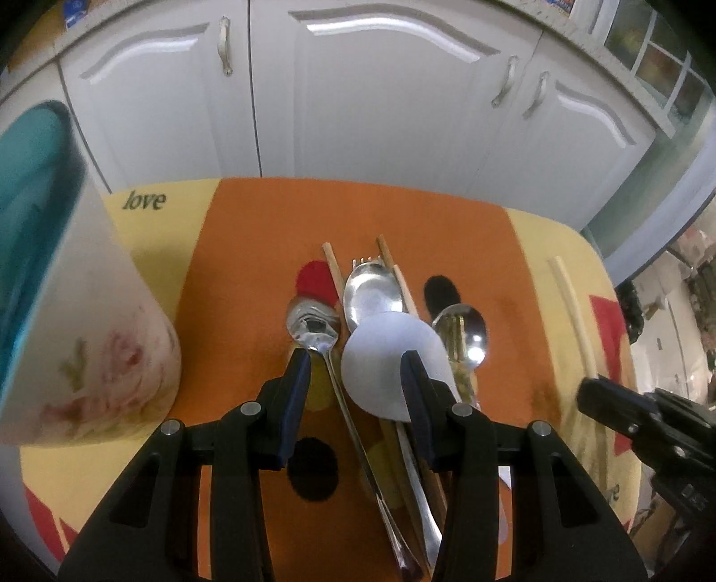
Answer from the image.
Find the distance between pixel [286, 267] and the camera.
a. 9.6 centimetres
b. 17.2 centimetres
b
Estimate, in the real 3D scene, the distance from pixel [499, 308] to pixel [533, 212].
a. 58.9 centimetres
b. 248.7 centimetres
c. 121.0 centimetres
a
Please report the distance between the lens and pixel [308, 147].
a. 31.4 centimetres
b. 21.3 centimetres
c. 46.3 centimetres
c
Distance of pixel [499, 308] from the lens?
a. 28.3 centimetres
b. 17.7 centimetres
b
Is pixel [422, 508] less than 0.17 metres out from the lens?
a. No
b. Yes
b
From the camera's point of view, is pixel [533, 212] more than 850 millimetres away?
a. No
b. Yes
a
